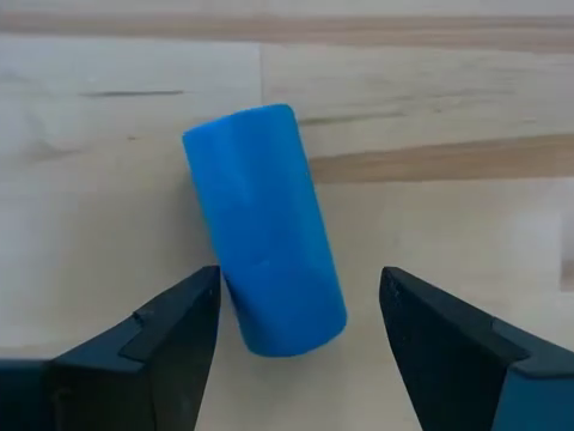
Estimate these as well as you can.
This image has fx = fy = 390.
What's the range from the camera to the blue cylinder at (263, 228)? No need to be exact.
Roughly 10 centimeters.
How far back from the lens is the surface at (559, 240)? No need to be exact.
The depth is 15 centimeters.
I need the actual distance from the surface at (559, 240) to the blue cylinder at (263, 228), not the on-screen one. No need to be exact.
It's about 12 centimeters.
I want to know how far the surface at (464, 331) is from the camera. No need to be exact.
Roughly 7 centimeters from the viewpoint.
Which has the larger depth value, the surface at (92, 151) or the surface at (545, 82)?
The surface at (545, 82) is farther.
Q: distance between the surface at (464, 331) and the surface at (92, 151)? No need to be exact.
They're about 10 centimeters apart.
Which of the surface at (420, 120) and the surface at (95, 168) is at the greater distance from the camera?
Farther: the surface at (420, 120)
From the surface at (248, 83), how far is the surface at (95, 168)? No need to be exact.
5 centimeters
